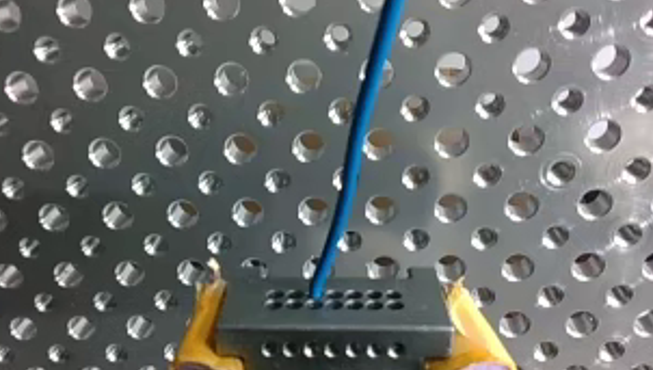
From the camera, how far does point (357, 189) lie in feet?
0.623

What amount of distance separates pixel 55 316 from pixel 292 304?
128mm

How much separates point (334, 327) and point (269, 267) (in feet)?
0.302

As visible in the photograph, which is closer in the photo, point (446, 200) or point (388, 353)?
point (388, 353)

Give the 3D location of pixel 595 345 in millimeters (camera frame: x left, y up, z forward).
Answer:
(-85, -50, 203)

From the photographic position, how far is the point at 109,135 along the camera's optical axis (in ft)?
0.620

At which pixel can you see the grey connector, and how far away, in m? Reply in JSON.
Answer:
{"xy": [336, 304], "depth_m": 0.120}

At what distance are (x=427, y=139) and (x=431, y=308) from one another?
0.075m

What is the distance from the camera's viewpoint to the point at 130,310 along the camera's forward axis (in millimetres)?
211

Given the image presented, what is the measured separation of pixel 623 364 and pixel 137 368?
0.160 metres

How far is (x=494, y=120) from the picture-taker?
7.07 inches

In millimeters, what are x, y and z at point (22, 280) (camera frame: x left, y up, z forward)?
(98, -31, 210)

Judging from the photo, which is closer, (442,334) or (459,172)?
(442,334)

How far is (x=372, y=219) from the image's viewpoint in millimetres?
194

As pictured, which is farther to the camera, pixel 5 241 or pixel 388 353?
pixel 5 241

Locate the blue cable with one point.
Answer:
(360, 141)

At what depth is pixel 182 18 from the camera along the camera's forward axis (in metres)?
0.176

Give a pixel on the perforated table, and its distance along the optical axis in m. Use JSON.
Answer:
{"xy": [27, 100], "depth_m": 0.187}

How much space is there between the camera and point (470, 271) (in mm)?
197

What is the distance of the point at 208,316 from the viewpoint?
0.404 ft
